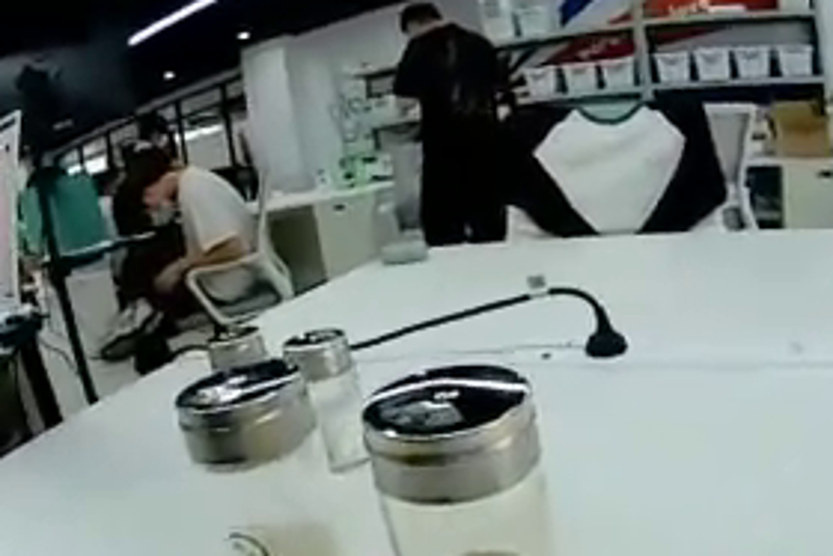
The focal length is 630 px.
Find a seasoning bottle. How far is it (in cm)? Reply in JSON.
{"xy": [450, 435], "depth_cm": 16.8}
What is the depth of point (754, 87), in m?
4.217
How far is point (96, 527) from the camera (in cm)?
35.1
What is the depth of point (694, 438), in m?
0.382
